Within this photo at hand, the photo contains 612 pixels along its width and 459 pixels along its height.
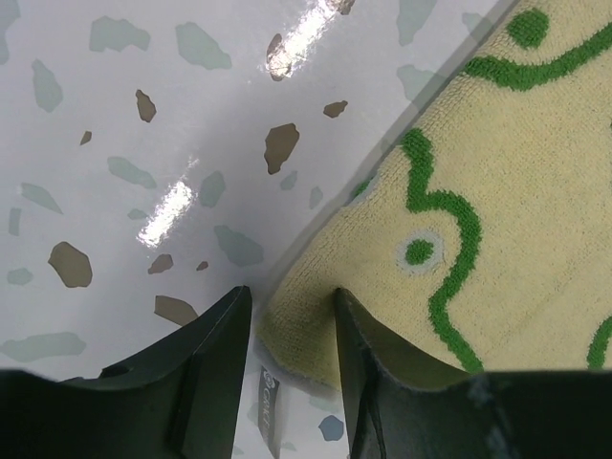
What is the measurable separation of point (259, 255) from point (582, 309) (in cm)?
14.8

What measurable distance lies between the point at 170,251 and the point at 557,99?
157 mm

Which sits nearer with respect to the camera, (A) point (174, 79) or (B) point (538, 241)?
(A) point (174, 79)

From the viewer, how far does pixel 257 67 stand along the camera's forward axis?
0.414ft

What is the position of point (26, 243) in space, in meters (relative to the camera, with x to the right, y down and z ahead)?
(-0.106, 0.004, 0.136)

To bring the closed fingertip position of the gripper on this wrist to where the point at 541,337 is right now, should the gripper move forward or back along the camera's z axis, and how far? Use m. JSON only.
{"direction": "forward", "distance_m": 0.024}

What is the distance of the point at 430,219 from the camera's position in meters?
0.143

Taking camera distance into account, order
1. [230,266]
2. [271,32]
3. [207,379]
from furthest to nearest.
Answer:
[230,266] > [271,32] > [207,379]

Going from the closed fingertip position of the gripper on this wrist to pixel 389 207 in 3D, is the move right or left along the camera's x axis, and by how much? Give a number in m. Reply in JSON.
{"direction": "right", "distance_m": 0.037}

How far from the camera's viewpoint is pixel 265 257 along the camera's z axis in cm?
14.8

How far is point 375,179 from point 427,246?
0.112 feet

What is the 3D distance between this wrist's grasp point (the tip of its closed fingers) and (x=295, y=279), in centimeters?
0.7

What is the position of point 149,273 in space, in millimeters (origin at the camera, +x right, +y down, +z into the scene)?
(-63, 16, 145)

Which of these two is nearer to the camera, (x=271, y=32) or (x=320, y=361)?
(x=271, y=32)

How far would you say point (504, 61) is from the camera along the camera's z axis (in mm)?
130

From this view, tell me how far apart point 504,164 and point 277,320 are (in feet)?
0.350

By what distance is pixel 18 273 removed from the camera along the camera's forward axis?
0.140 metres

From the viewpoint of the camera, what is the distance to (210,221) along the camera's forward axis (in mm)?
141

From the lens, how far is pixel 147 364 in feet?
0.242

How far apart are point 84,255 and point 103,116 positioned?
0.173 ft

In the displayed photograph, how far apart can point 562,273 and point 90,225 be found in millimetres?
193

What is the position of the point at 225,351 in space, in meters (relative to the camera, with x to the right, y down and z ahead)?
(-0.023, 0.031, 0.098)

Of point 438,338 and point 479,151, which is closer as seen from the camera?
point 479,151

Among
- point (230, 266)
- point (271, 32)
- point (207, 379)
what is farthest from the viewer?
point (230, 266)

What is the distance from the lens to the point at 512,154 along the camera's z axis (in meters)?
0.140

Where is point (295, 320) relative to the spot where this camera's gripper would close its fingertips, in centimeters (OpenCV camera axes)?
(0.2, 1.1, 0.1)

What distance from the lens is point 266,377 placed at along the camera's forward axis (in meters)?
0.165
